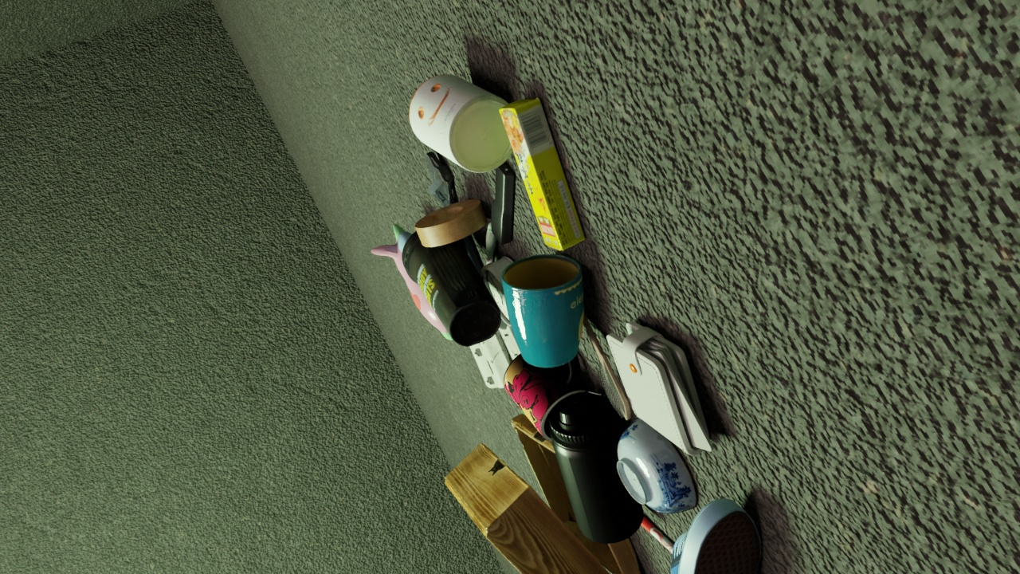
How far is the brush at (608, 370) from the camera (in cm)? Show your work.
Edges: (583, 314), (631, 418)
Actual span parallel to the image plane: about 12.3 cm
Span in the image = sqrt((631 - 583)^2 + (418 - 314)^2) = 115 px
Focal length: about 730 px
Distance from the camera = focal length * actual span / span in the image = 730 * 12.3 / 115 = 78.1 cm
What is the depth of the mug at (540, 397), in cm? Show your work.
Edges: (521, 412), (579, 359)
Actual span parallel to the image plane: about 10.0 cm
Span in the image = sqrt((579 - 521)^2 + (412 - 359)^2) = 79 px
Distance from the camera = focal length * actual span / span in the image = 730 * 10.0 / 79 = 92.4 cm
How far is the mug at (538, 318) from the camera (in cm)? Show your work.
Edges: (543, 254), (543, 368)
Actual span parallel to the image plane: about 12.4 cm
Span in the image = 368 - 254 = 114 px
Distance from the camera = focal length * actual span / span in the image = 730 * 12.4 / 114 = 79.4 cm
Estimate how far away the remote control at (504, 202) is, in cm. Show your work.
Edges: (506, 162), (501, 244)
Actual span parallel to the image plane: about 9.9 cm
Span in the image = sqrt((506 - 501)^2 + (244 - 162)^2) = 82 px
Distance from the camera = focal length * actual span / span in the image = 730 * 9.9 / 82 = 88.1 cm
